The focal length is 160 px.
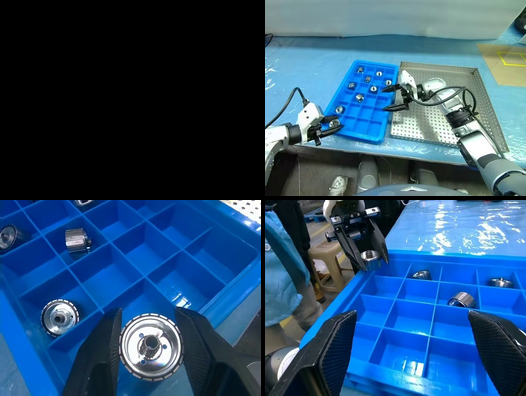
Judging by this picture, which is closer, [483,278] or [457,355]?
[457,355]

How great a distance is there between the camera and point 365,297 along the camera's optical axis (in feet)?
0.77

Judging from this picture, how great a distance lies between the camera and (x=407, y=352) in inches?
7.50

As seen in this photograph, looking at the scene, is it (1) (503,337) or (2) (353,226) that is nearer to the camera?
(1) (503,337)

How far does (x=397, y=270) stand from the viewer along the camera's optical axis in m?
0.29

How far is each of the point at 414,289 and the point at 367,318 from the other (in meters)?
0.08

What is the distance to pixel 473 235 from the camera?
0.44 meters

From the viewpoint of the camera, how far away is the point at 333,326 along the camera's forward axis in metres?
0.07

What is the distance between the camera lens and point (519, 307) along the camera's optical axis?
0.21 meters

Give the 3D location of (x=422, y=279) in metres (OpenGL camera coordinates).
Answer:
(0.049, 0.032, -0.264)

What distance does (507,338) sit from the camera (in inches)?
2.63

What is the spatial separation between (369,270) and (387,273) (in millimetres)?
51

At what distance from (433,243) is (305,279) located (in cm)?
58.9

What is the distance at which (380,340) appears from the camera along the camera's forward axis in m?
0.18

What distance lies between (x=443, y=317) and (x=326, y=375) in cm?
17.5

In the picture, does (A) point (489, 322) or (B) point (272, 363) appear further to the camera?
(B) point (272, 363)

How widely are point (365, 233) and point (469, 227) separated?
14.35 inches

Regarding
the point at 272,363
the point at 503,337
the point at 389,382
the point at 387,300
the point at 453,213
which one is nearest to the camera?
the point at 503,337

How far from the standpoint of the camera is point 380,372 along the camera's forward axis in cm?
13.3

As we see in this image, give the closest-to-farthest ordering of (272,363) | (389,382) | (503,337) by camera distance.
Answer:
(503,337), (389,382), (272,363)

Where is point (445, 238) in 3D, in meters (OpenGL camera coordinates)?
(0.144, 0.170, -0.445)

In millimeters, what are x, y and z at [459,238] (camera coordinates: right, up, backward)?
(180, 167, -436)

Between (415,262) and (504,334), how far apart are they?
0.22m
